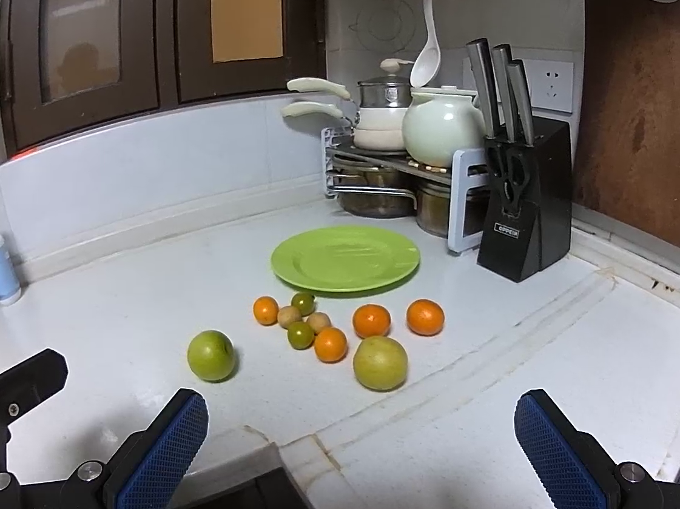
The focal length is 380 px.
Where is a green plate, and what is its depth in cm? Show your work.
Position in the image: (330, 258)
Opposite edges: (271, 259), (419, 259)
Size in pixels = 419 - 271 = 148 px
Actual size ≈ 21.9 cm
Distance = focal length × actual size / size in pixels = 380 × 21.9 / 148 = 56.2 cm
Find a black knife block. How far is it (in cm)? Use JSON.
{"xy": [526, 236], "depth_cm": 48.1}
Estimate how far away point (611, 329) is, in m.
0.401
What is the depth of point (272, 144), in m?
0.757
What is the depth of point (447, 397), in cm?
32.9
